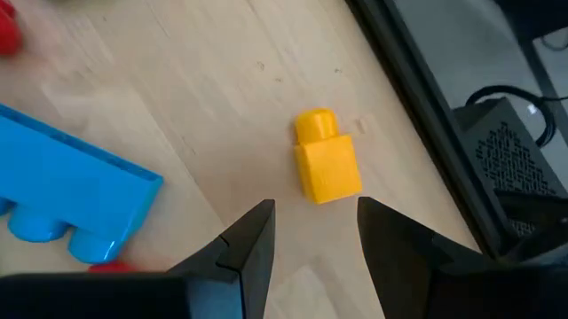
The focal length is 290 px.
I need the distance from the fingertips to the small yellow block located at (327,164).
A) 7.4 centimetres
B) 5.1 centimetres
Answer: A) 7.4 centimetres
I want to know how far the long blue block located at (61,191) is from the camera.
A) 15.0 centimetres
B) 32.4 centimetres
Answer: A) 15.0 centimetres
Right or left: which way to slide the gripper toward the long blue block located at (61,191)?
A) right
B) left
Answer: B) left
